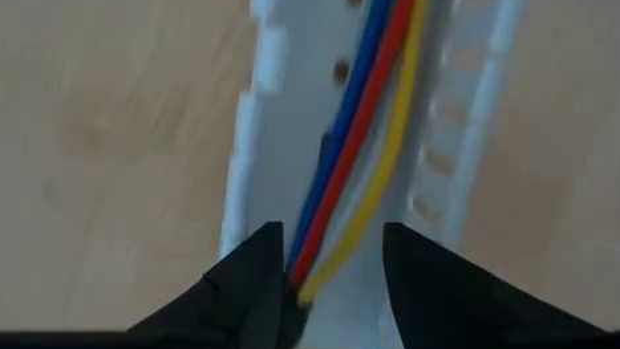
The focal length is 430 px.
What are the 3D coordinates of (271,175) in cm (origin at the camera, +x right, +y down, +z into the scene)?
(-1.2, 0.0, 13.7)

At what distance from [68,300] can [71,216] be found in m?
0.031

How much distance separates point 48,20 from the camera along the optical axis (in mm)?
135

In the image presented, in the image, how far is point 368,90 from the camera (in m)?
0.127

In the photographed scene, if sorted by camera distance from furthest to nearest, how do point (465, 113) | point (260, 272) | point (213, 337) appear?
1. point (465, 113)
2. point (260, 272)
3. point (213, 337)

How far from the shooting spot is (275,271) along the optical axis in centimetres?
8.3

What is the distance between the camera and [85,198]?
0.477ft

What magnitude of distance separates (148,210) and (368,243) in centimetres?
7.5

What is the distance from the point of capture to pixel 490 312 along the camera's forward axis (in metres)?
0.063

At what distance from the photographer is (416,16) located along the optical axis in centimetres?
12.6

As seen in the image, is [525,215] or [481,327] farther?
[525,215]

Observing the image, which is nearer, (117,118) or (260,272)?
(260,272)

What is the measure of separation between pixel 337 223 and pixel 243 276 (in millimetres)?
69

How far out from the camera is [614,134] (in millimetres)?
132

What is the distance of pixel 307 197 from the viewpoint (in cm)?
13.7

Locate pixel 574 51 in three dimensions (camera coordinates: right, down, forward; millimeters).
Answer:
(79, -37, 128)

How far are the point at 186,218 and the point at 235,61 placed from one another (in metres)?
0.054
